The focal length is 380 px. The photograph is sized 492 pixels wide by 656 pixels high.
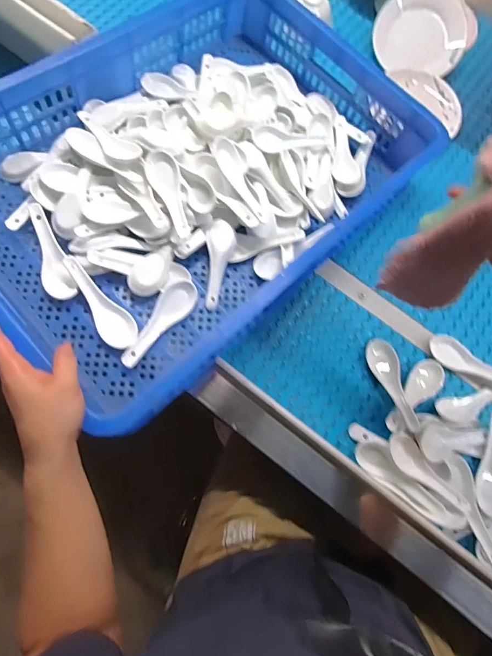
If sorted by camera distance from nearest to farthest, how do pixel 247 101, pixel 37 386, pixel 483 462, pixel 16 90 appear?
pixel 37 386 < pixel 16 90 < pixel 483 462 < pixel 247 101

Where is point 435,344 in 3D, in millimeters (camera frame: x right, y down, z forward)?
(263, 22, 543)

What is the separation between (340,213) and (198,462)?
3.401ft

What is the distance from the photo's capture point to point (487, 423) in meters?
0.52

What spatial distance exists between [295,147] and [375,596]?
598mm

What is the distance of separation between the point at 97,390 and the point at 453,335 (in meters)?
0.49

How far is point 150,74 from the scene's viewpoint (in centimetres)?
54.9

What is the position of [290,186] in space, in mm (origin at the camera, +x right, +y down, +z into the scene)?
(63, -203, 538)

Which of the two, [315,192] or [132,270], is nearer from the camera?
[132,270]

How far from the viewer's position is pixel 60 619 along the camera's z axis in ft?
1.08

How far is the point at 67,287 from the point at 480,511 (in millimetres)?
578

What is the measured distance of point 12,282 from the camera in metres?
0.45

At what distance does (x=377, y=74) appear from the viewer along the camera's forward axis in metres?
0.53

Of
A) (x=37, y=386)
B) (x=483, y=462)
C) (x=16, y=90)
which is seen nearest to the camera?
(x=37, y=386)

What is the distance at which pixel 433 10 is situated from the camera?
658 millimetres

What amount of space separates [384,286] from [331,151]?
0.952ft

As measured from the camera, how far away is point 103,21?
635mm

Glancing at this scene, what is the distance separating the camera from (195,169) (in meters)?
0.50

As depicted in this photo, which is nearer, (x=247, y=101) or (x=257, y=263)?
(x=257, y=263)

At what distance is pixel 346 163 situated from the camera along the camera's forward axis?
1.879ft

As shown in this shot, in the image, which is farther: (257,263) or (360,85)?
(360,85)

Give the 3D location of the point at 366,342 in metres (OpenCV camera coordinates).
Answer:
(0.166, 0.019, 0.533)

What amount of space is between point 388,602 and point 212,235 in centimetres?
51.2
